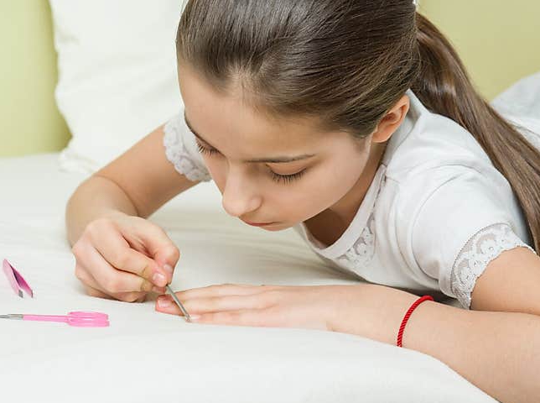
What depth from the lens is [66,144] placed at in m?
1.93

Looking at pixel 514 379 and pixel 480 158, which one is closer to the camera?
pixel 514 379

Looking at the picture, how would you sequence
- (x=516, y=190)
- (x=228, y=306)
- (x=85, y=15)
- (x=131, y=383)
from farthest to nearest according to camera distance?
1. (x=85, y=15)
2. (x=516, y=190)
3. (x=228, y=306)
4. (x=131, y=383)

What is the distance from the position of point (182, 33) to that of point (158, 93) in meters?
0.85

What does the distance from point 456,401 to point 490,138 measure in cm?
47

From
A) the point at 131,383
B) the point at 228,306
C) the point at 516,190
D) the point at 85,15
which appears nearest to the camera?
the point at 131,383

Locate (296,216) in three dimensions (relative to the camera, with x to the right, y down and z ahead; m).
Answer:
(0.03, 0.02, 0.97)

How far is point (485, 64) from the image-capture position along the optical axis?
249 centimetres

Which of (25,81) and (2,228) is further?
(25,81)

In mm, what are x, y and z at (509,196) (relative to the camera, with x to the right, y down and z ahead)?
(295, -7, 1124)

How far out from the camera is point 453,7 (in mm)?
2390

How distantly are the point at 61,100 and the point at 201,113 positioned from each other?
0.92 meters

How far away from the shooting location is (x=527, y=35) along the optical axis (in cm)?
254

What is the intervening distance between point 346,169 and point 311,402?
31cm

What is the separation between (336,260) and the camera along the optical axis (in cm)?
116

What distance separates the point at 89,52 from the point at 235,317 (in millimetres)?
979

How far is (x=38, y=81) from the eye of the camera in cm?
185

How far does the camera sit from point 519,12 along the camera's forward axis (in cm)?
252

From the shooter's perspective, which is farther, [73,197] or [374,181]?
[73,197]

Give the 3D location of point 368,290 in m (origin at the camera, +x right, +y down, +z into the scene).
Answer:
(0.10, 0.09, 0.95)

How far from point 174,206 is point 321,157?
0.62 m

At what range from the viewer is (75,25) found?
1.75m

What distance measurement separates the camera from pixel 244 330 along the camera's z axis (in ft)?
2.84
